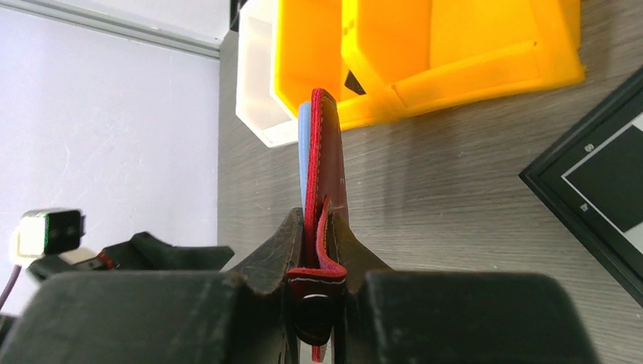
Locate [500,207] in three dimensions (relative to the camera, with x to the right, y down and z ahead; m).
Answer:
(0.116, 0.016, 0.213)

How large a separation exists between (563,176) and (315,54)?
0.844 feet

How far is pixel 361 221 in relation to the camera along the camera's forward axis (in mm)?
331

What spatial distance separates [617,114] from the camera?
14.9 centimetres

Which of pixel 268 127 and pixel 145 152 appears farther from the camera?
pixel 145 152

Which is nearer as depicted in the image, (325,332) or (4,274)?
(325,332)

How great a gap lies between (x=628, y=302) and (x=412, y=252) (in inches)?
5.40

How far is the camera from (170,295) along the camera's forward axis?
0.108 feet

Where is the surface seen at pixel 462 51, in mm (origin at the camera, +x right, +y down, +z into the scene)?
(101, -96, 238)

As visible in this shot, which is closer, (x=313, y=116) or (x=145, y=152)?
(x=313, y=116)

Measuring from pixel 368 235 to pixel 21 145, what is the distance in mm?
725

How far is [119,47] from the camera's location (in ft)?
2.453

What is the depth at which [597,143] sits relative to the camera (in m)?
0.155

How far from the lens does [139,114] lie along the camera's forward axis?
2.491 ft

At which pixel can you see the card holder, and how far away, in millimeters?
[321,171], 125 millimeters

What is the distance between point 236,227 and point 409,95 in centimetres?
50.7

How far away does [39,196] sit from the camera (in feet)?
2.122

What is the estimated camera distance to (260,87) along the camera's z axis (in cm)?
43.7
